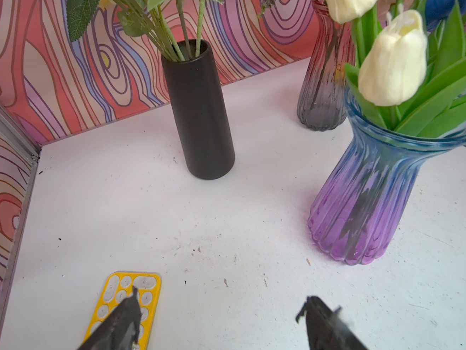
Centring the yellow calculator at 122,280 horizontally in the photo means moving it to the right.
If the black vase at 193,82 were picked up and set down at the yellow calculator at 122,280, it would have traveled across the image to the left.
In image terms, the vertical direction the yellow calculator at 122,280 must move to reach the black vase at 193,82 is up.
